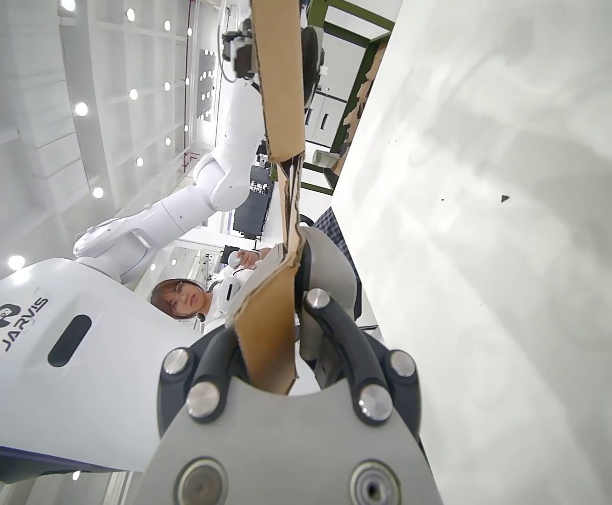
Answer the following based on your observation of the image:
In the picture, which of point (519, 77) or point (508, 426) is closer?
point (508, 426)

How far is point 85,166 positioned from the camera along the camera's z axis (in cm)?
396.5

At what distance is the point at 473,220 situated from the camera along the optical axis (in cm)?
24.6

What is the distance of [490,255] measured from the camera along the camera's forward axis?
8.69 inches

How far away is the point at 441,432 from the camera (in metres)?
0.240

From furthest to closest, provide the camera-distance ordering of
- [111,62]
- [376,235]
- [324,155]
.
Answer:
1. [111,62]
2. [324,155]
3. [376,235]

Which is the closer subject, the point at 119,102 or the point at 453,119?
the point at 453,119

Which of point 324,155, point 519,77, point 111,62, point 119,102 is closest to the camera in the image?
point 519,77

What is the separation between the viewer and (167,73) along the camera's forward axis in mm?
5047

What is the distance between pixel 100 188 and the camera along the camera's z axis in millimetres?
4225

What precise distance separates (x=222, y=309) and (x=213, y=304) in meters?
0.101

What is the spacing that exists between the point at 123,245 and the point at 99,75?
16.764 ft

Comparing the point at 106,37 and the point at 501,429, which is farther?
the point at 106,37

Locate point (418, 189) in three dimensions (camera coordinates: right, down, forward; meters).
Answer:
(0.184, -0.084, 0.342)

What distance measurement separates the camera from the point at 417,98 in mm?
368

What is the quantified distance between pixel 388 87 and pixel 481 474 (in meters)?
0.613

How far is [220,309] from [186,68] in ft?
23.512

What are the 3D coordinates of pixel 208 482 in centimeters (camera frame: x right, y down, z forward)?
(-1.9, 5.0, 4.4)

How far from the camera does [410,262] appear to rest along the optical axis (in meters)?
0.340

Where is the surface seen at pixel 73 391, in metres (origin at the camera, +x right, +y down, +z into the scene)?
(-0.264, 0.174, 0.246)

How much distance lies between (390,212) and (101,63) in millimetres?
5490

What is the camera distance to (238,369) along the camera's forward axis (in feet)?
0.235

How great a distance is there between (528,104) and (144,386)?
1.804 feet
